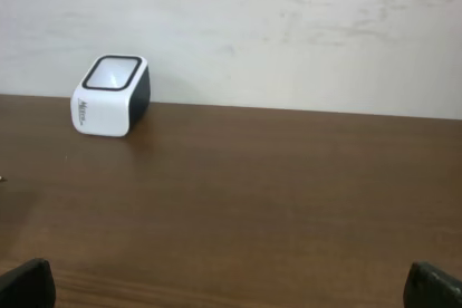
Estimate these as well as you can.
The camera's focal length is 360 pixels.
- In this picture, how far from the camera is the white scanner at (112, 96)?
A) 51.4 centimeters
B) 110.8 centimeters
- A) 51.4 centimeters
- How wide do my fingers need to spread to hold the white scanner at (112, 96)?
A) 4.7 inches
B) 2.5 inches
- A) 4.7 inches
